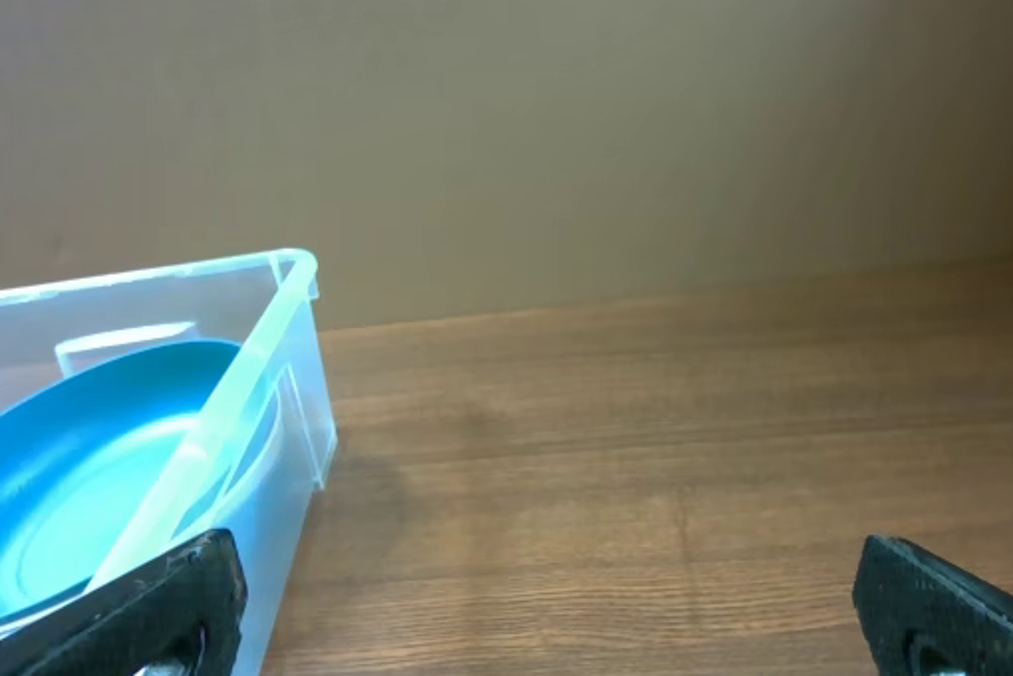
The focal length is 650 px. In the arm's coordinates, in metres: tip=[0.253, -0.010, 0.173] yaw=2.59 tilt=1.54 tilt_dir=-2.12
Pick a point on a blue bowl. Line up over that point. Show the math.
Blue bowl: at (44, 480)
Going straight down, the gripper lands: below the picture
Offset right in the picture ≈ -0.333 m
Offset up in the picture ≈ 0.234 m
Picture right, in the arm's axes = (cos(yaw), sin(yaw)) = (cos(2.59), sin(2.59)) = (-0.852, 0.524)
Picture up, in the arm's axes = (-sin(yaw), cos(yaw)) = (-0.524, -0.852)
Move = offset right * picture right + offset up * picture up = -0.333 * (-0.852, 0.524) + 0.234 * (-0.524, -0.852) = (0.161, -0.374) m
Target = tip + move = (0.253, -0.010) + (0.161, -0.374) = (0.414, -0.384) m
Length of the move = sqrt(0.161^2 + (-0.374)^2) = 0.407 m
Lined up before moving (within 0.02 m)? 0.407 >= 0.02, so no
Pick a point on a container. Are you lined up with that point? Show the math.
Container: at (239, 490)
Going straight down, the gripper lands: below the picture
Offset right in the picture ≈ -0.163 m
Offset up in the picture ≈ 0.162 m
Picture right, in the arm's axes = (cos(yaw), sin(yaw)) = (cos(2.59), sin(2.59)) = (-0.852, 0.524)
Picture up, in the arm's axes = (-sin(yaw), cos(yaw)) = (-0.524, -0.852)
Move = offset right * picture right + offset up * picture up = -0.163 * (-0.852, 0.524) + 0.162 * (-0.524, -0.852) = (0.054, -0.223) m
Target = tip + move = (0.253, -0.010) + (0.054, -0.223) = (0.307, -0.233) m
Length of the move = sqrt(0.054^2 + (-0.223)^2) = 0.229 m
Lined up (within 0.02 m)? 0.229 >= 0.02, so no
